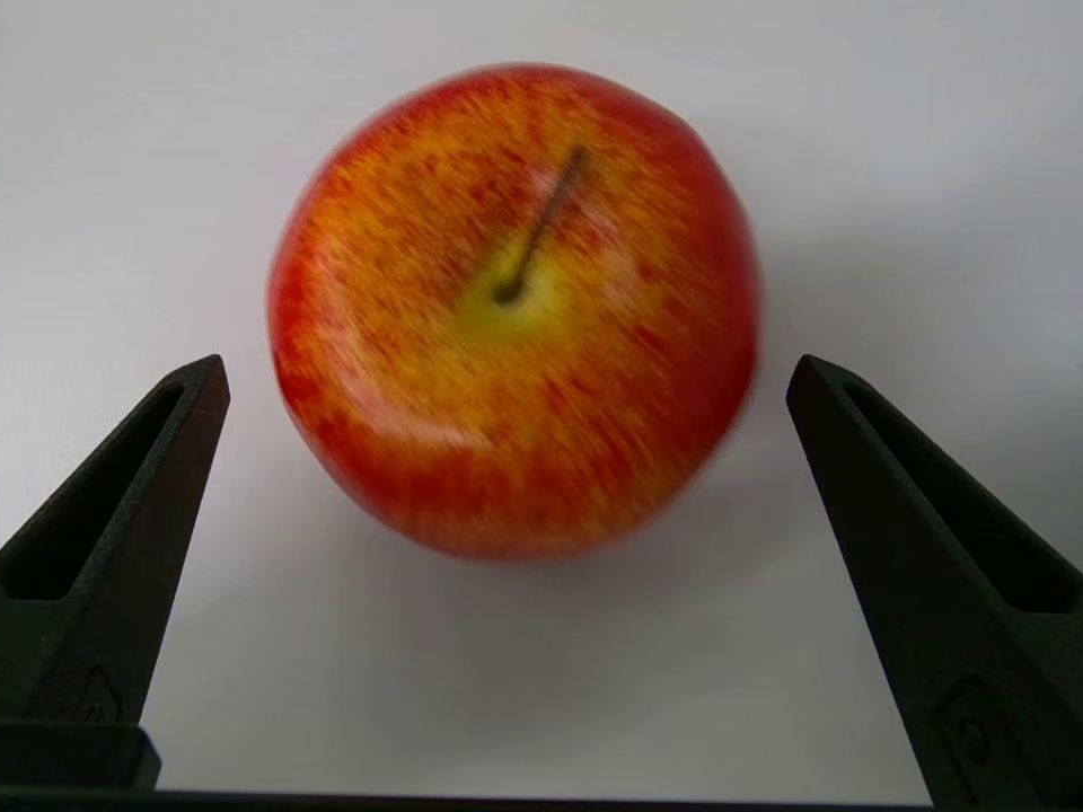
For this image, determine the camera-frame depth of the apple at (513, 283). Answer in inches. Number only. 4.4
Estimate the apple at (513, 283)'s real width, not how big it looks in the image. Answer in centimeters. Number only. 8.1
